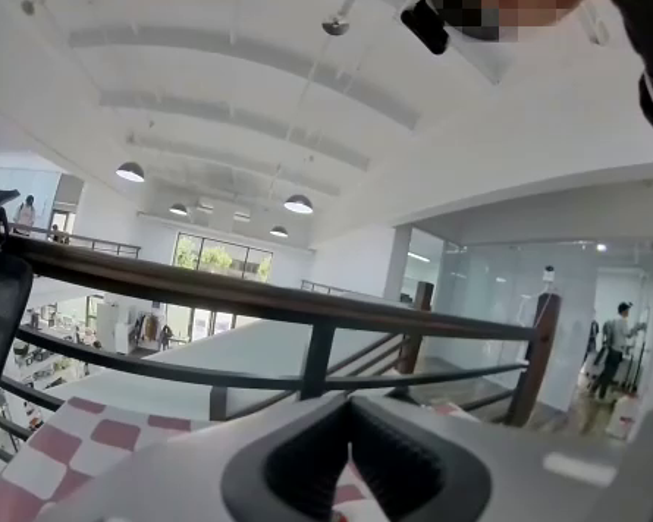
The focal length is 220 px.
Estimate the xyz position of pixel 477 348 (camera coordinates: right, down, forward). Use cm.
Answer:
(253.6, 142.2, 305.7)

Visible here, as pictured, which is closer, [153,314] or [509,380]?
[509,380]

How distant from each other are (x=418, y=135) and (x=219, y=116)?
313.4 cm

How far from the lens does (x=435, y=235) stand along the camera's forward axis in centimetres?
361.4

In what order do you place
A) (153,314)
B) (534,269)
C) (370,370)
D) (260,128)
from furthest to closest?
(153,314) > (260,128) > (534,269) > (370,370)

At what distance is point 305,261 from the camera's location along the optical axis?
19.443 ft

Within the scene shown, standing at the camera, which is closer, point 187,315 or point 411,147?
point 411,147

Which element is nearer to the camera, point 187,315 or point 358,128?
point 358,128

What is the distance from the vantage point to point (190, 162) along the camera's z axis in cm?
445.5

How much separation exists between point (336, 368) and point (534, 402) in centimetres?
170.5

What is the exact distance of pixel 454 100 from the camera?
220.8 centimetres

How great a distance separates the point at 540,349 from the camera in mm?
990

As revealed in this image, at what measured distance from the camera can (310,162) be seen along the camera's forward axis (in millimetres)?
4171

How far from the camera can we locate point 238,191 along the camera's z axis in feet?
17.756

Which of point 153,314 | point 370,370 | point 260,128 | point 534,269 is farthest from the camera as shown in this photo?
point 153,314

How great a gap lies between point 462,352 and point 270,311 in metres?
4.043

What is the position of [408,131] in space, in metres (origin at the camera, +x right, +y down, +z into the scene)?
(1.180, -1.958, 2.976)

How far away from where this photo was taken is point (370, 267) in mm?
3782

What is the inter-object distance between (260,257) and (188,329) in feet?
9.492

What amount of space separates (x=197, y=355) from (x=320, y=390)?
5.108ft

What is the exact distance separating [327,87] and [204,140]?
275.5cm

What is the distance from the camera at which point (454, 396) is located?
2.137 m

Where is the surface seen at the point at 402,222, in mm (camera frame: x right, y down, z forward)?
(1099, -581, 3111)
